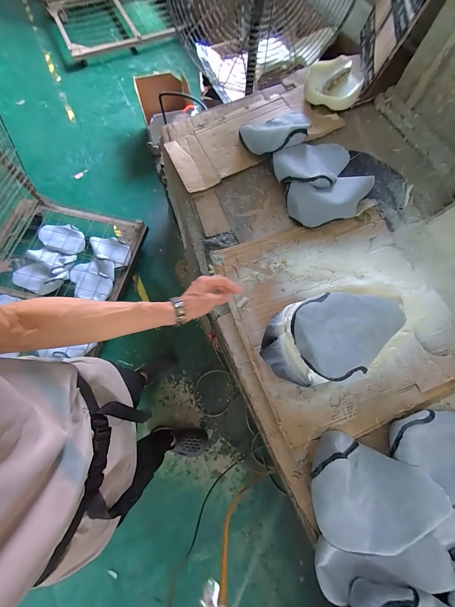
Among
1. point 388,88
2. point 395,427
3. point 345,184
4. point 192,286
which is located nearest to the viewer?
point 192,286

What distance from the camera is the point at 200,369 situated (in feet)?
4.514

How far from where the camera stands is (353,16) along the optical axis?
1.239m

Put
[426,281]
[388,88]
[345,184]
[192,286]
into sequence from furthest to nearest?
[388,88] > [345,184] > [426,281] > [192,286]

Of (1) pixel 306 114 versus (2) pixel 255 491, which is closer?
(1) pixel 306 114

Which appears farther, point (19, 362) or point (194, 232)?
point (194, 232)

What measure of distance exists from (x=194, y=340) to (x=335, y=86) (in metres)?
1.272

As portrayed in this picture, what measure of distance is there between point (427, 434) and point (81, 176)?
241.3 cm

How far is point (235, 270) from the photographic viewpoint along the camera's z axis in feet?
2.418

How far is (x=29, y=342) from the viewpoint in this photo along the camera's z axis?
0.360 m

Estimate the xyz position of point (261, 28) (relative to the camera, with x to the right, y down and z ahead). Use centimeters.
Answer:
(13.3, -109.2, 97.7)

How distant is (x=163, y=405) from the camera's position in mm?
1301

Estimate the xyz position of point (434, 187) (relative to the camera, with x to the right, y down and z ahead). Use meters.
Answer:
(0.701, -0.392, 0.834)

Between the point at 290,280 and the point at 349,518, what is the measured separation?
560mm

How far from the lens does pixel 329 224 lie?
77.9 centimetres

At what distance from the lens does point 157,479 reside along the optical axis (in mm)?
1228

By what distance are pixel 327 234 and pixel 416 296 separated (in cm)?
30.9

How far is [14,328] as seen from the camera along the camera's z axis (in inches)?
13.35

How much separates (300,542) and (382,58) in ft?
6.350

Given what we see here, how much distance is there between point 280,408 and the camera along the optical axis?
0.603 meters

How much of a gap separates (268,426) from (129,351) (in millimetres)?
983

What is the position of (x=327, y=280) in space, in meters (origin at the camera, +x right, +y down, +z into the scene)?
(0.294, -0.068, 0.721)

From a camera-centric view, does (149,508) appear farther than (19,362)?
Yes
